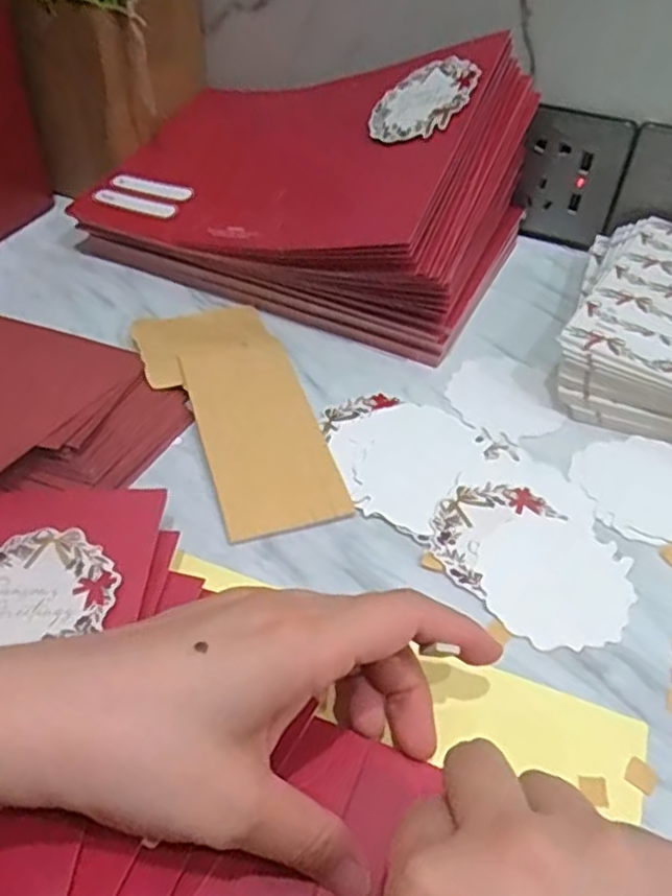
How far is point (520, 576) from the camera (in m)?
0.33
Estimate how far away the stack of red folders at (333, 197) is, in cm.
47.5
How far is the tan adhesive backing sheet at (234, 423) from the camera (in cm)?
39.1
